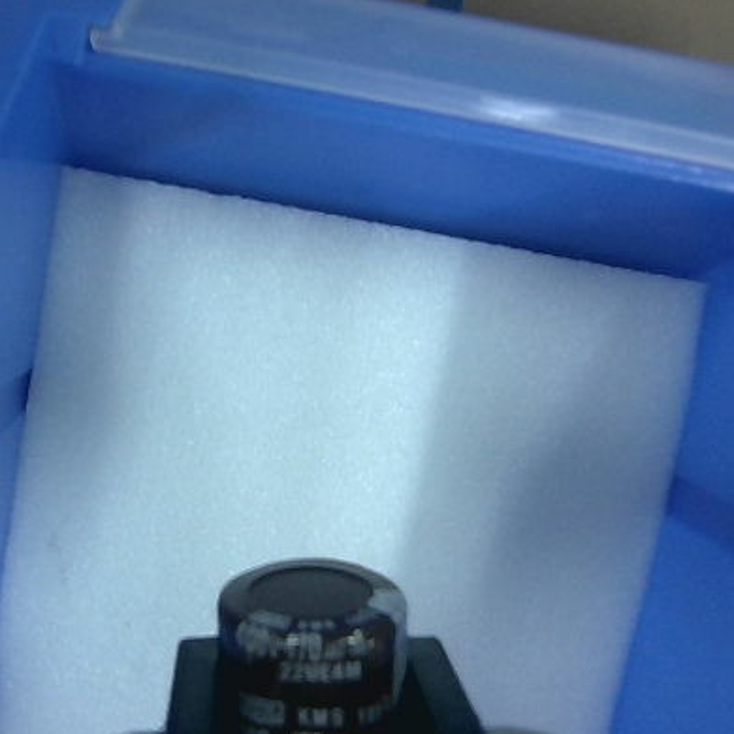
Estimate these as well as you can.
[request] Report the capacitor's offset above or below the gripper's aim line in the end effector's frame. A rough figure will do. Reply in plain English.
[reply] Offset is 2 cm up.
